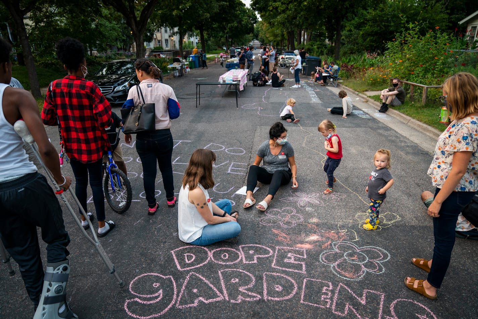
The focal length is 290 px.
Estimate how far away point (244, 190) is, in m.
4.570
